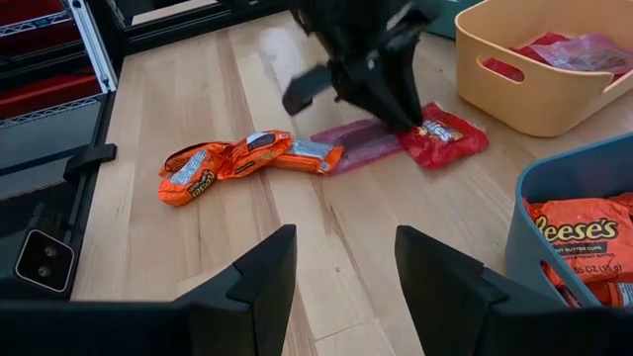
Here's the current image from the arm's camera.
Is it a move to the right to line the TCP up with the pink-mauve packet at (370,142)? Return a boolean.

true

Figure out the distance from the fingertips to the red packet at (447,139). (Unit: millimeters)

roughly 228 millimeters

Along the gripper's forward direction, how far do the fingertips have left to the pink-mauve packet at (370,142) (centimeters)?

roughly 22 centimeters

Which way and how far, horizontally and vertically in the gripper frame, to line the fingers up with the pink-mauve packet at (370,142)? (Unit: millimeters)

right by 42 millimeters / down by 24 millimeters

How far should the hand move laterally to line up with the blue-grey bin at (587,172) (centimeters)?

right by 16 centimeters

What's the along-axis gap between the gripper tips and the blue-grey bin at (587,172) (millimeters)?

roughly 98 millimeters

